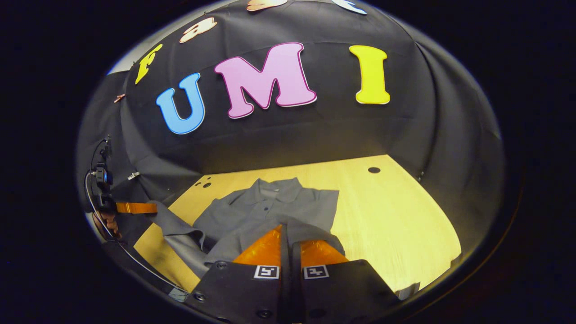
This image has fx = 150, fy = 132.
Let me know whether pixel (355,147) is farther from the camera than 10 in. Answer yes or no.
Yes
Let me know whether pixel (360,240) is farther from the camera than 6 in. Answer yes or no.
Yes
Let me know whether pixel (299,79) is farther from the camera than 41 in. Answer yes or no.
No
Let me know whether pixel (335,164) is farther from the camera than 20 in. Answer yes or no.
Yes
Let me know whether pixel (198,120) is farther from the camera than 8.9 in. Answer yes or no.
Yes
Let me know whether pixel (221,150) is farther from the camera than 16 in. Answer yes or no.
Yes
